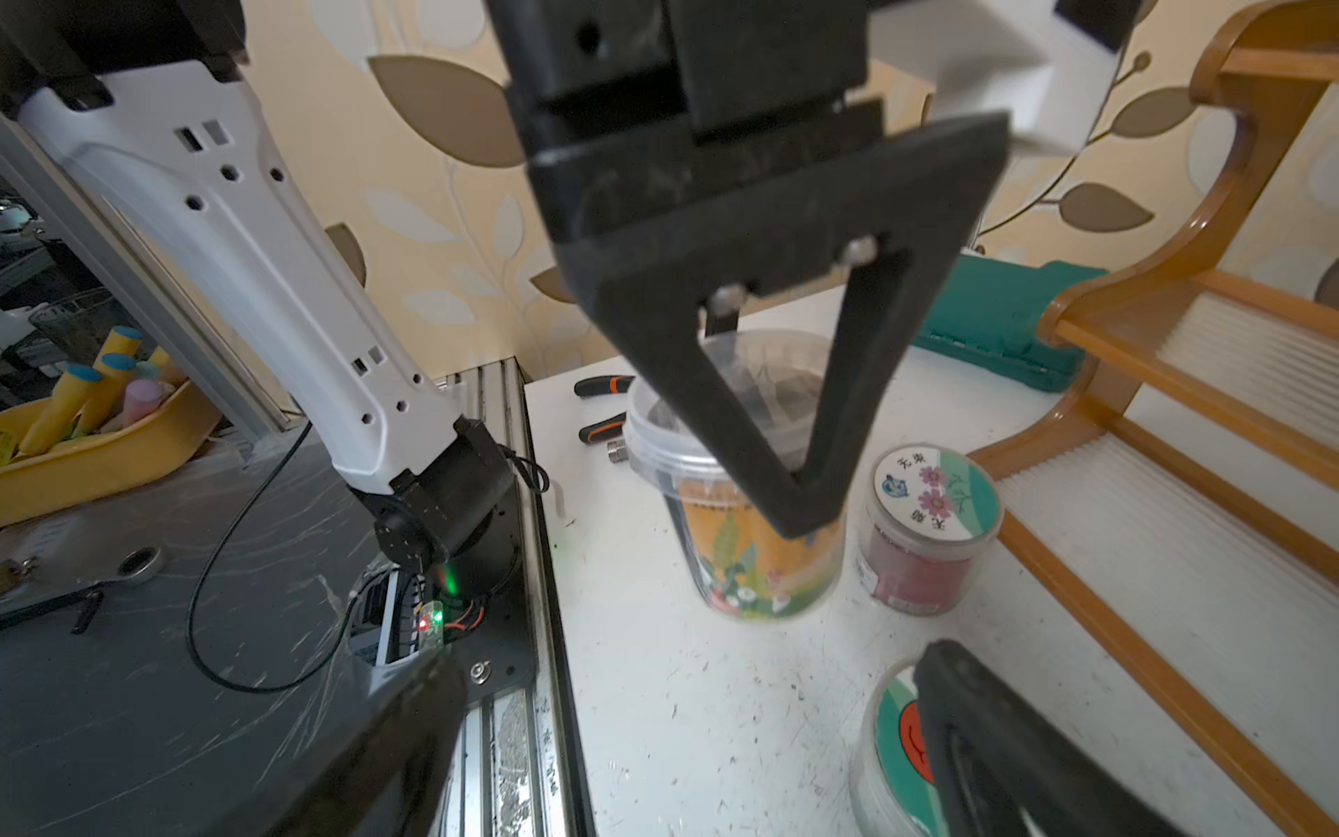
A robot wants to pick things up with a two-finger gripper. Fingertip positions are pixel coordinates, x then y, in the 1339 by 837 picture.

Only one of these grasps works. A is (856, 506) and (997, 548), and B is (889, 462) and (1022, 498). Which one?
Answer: A

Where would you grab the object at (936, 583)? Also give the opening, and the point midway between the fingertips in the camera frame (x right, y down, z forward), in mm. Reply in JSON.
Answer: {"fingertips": [[860, 493], [996, 550]], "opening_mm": 90, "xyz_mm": [174, 74, 334]}

